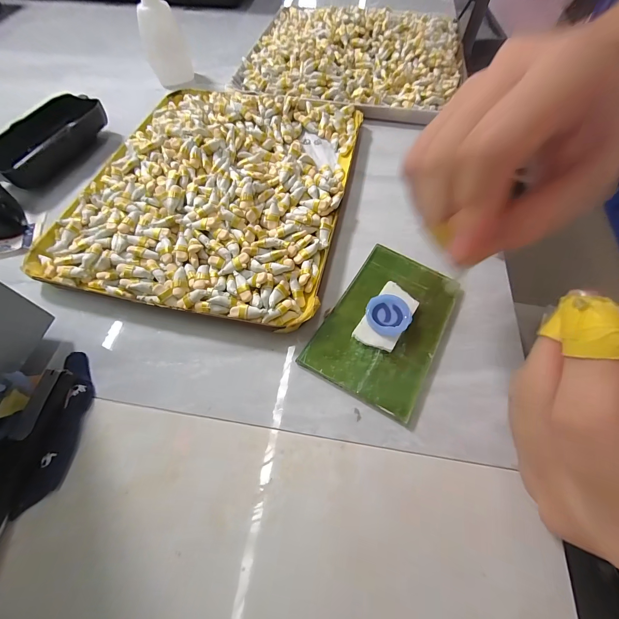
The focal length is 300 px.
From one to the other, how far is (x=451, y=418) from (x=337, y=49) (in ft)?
1.242

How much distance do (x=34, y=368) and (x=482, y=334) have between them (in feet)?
0.888

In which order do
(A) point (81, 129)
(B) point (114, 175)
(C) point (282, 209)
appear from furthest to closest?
1. (A) point (81, 129)
2. (B) point (114, 175)
3. (C) point (282, 209)

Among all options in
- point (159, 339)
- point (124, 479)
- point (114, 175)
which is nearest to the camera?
point (124, 479)

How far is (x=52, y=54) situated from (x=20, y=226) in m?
0.299

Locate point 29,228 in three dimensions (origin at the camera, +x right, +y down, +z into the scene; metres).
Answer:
(-0.218, -0.063, 0.233)

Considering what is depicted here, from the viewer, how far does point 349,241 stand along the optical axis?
0.748 feet

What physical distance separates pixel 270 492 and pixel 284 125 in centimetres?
28.6

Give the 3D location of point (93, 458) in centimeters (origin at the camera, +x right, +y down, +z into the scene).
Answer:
(-11.2, 7.8, 15.6)

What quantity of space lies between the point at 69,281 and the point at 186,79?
28.1cm

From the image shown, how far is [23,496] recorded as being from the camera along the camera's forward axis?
0.147 m

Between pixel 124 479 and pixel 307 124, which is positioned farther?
pixel 307 124

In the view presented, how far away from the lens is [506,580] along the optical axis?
13.0 centimetres

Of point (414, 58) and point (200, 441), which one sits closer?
point (200, 441)

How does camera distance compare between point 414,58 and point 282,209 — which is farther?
point 414,58

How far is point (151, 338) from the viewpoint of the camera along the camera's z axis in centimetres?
18.9

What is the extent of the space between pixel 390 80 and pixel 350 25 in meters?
0.091

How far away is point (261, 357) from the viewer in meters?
0.183

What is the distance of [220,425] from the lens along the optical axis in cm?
16.4

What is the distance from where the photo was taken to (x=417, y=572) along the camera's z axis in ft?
0.440

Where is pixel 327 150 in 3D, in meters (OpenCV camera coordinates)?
(0.016, -0.146, 0.275)

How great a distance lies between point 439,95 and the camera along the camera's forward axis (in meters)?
0.299

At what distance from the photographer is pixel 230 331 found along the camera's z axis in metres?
0.191
